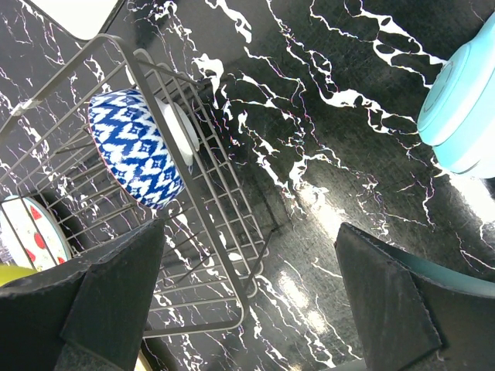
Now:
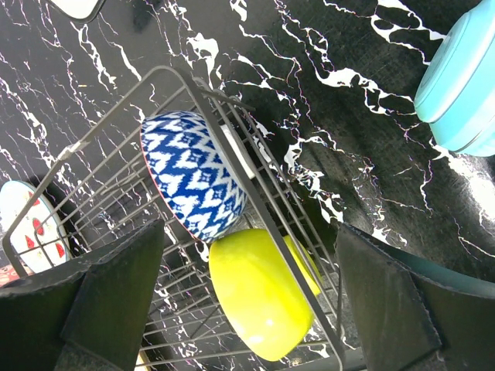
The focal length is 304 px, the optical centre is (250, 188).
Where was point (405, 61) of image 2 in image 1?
[406, 83]
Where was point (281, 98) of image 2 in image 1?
[286, 117]
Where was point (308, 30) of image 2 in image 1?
[312, 53]
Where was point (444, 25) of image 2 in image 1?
[443, 51]
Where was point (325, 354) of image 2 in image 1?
[331, 364]
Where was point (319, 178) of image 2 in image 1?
[324, 193]
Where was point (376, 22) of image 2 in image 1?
[378, 47]
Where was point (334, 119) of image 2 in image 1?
[338, 137]
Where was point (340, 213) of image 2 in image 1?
hidden
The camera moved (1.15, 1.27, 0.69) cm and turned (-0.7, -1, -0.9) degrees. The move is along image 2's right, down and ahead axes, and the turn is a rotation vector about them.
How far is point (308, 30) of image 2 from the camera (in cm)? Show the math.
In image 1: (312, 53)
Lens distortion: small
Without the rotation = (312, 53) rotated by (0.7, 1, 0.9) degrees = (320, 49)
Disparity in y = 49 - 30 = 19 px
Pixels from centre = 49 - 188 = -139 px
Depth = (focal length * move down - pixels from centre * move ahead) / disparity = (304 * 1.27 - (-139) * 0.69) / 19 = (386.08 - (-95.91)) / 19 = 481.99 / 19 = 25.4 cm
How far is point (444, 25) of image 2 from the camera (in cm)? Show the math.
In image 1: (443, 51)
Lens distortion: small
Without the rotation = (443, 51) rotated by (0.7, 1, 0.9) degrees = (454, 48)
Disparity in y = 48 - 25 = 23 px
Pixels from centre = 48 - 188 = -140 px
Depth = (focal length * move down - pixels from centre * move ahead) / disparity = (304 * 1.27 - (-140) * 0.69) / 23 = (386.08 - (-96.6)) / 23 = 482.68 / 23 = 21.0 cm
